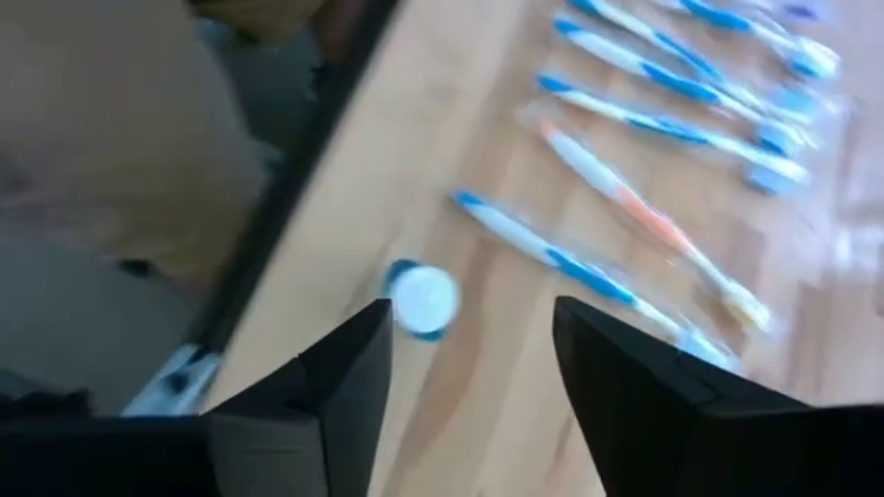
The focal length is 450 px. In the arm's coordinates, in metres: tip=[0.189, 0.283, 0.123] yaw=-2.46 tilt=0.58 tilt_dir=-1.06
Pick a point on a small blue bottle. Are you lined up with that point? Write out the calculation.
Small blue bottle: pixel (420, 300)
Going straight down, the gripper lands at: (456, 327)
Error right in the picture ~ -0.012 m
Error up in the picture ~ 0.009 m
Picture right, in the arm's axes = (cos(yaw), sin(yaw)) = (cos(-2.46), sin(-2.46)) = (-0.777, -0.630)
Picture up, in the arm's axes = (-sin(yaw), cos(yaw)) = (0.630, -0.777)
Move = error right * picture right + error up * picture up = -0.012 * (-0.777, -0.630) + 0.009 * (0.630, -0.777) = (0.015, 0.001) m
Target = tip + move = (0.189, 0.283) + (0.015, 0.001) = (0.204, 0.284) m
Distance to move = sqrt(0.015**2 + 0.001**2) = 0.015 m
Lined up (within 0.02 m)? 0.015 < 0.02, so yes
